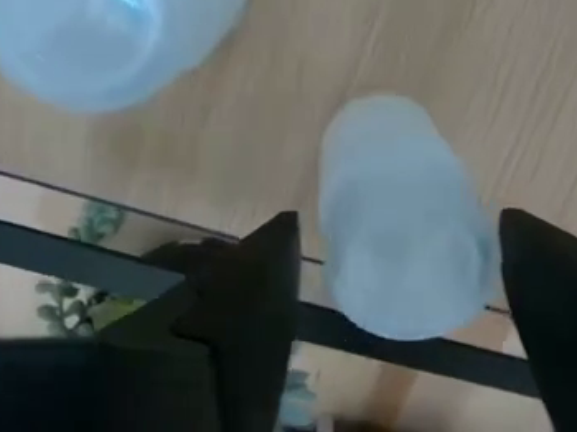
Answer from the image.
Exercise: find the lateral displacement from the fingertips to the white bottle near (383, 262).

left: 0.4 cm

